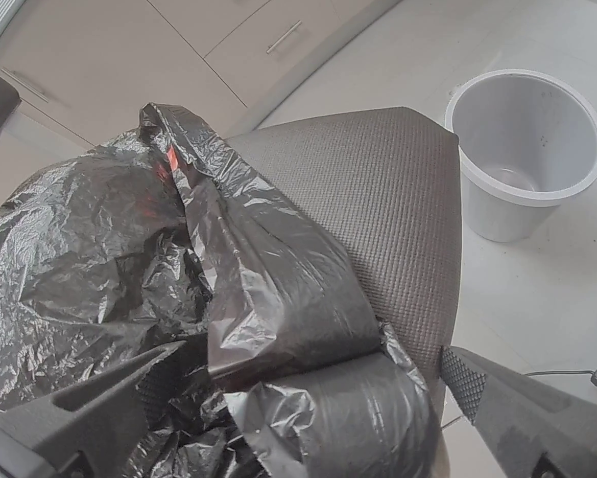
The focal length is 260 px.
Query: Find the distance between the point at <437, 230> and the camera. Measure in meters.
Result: about 0.11 meters
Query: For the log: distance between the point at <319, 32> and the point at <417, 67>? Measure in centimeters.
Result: about 34 centimeters
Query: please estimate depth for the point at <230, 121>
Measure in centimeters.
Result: about 79 centimeters
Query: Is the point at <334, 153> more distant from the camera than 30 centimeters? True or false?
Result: false
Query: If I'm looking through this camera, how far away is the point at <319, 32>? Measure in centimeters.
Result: about 73 centimeters
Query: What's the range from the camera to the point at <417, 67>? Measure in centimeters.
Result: about 67 centimeters
